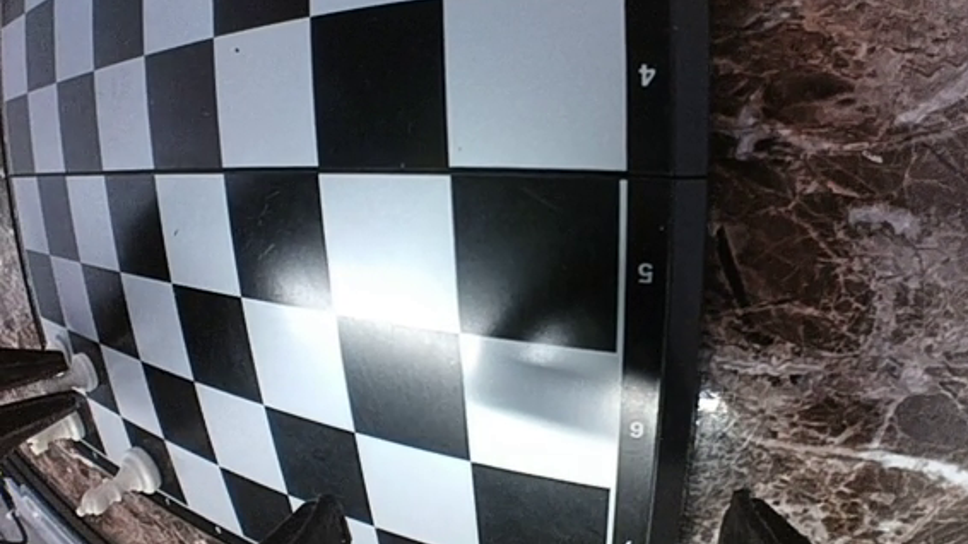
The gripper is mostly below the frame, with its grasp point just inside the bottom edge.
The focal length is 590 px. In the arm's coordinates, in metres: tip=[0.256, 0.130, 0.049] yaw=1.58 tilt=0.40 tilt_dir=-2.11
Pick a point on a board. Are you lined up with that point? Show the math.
Board: pixel (354, 91)
Spot straight below the gripper: (571, 465)
Offset right in the picture: about -0.045 m
Offset up in the picture: about 0.074 m
Picture right, in the arm's axes = (cos(yaw), sin(yaw)) = (cos(1.58), sin(1.58)) = (-0.009, 1.000)
Picture up, in the arm's axes = (-sin(yaw), cos(yaw)) = (-1.000, -0.009)
Move = offset right * picture right + offset up * picture up = -0.045 * (-0.009, 1.000) + 0.074 * (-1.000, -0.009) = (-0.074, -0.046) m
New position = tip + move = (0.256, 0.130) + (-0.074, -0.046) = (0.182, 0.084) m
Length of the move = sqrt((-0.074)^2 + (-0.046)^2) = 0.087 m
Lined up (within 0.02 m)? 0.087 >= 0.02, so no
